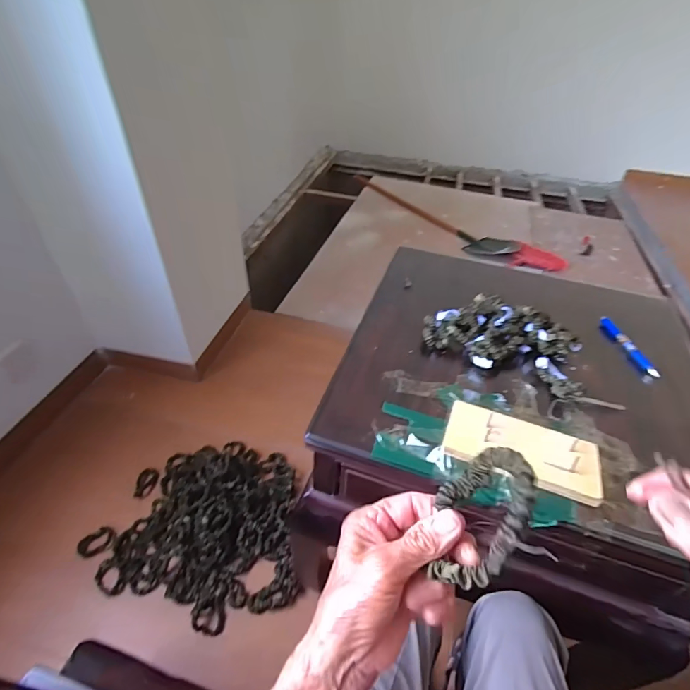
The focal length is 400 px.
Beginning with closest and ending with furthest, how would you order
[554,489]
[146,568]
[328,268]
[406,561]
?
[406,561], [554,489], [146,568], [328,268]

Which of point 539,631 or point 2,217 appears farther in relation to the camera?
point 2,217

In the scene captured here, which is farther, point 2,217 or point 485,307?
point 2,217

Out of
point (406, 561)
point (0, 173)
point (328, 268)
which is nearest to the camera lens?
point (406, 561)

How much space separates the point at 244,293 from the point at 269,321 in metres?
0.159

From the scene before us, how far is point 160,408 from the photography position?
132.8 cm

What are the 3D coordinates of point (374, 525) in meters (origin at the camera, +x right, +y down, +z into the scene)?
(0.020, 0.122, 0.269)

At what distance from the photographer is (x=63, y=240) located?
4.188 feet

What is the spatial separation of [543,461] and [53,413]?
1.390 meters

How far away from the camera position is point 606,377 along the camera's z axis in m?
0.644

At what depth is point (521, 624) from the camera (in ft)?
1.628

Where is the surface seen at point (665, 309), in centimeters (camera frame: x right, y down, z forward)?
(57.4, -6.4, 71.6)

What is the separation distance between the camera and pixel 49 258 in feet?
3.970

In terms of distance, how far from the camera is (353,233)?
238.9 cm

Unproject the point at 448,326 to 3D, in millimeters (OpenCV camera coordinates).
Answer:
(174, -31, 673)

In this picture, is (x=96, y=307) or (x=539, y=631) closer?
(x=539, y=631)

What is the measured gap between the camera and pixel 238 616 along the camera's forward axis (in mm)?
907

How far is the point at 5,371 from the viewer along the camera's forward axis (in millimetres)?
1052

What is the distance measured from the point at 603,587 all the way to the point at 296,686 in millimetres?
483

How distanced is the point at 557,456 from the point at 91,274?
4.859 ft

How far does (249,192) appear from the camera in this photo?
7.692ft

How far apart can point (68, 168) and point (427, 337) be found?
1405 millimetres

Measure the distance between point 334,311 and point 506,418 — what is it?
171.1cm
